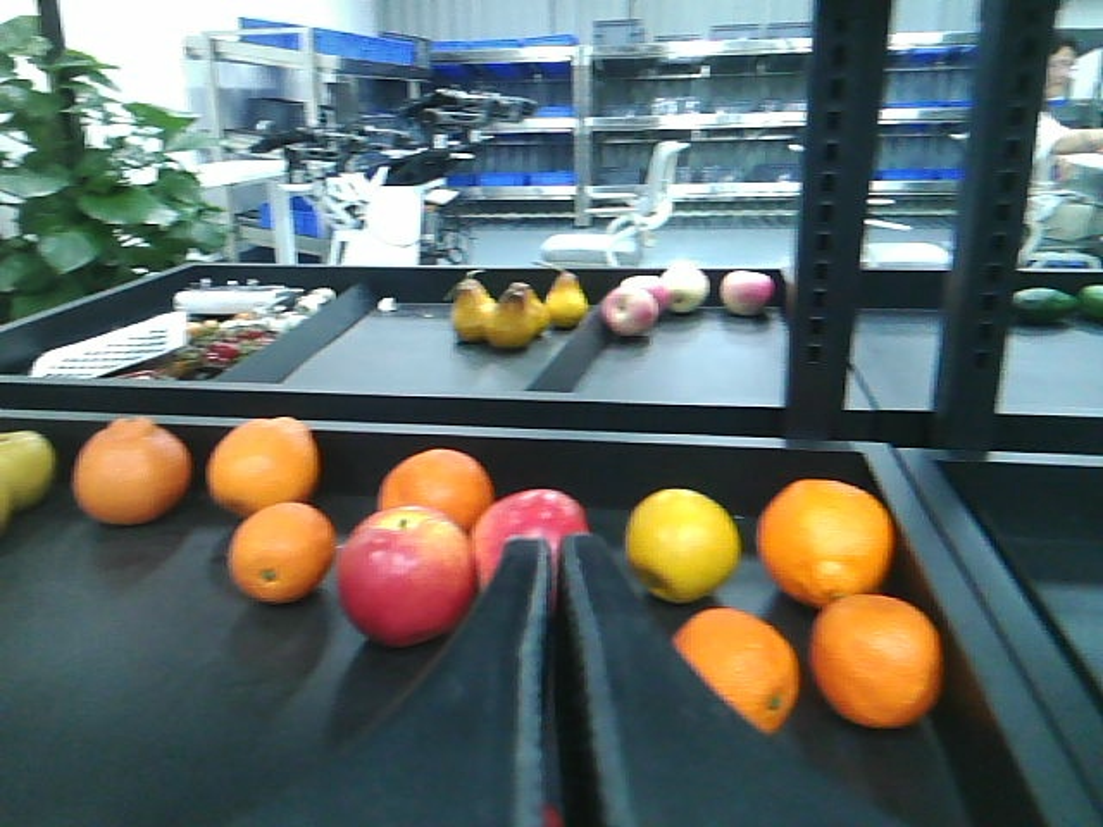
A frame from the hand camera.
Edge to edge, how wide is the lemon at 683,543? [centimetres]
Looks like 7.9 centimetres.
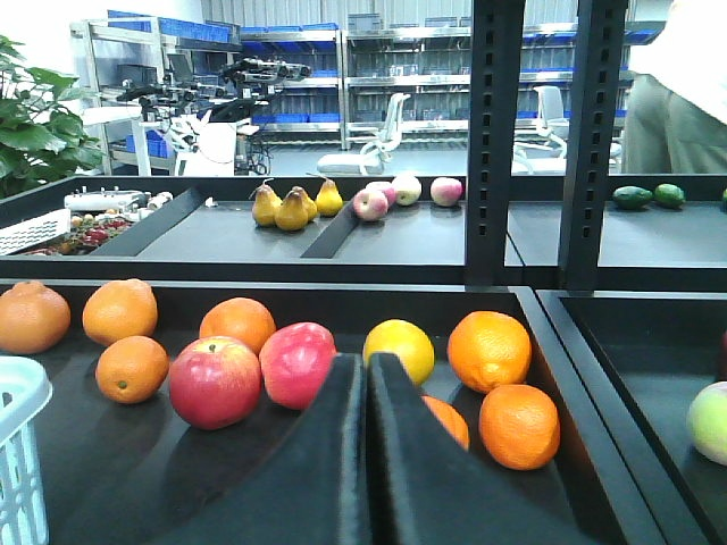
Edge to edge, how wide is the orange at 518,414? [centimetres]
Looks like 6.9 centimetres.
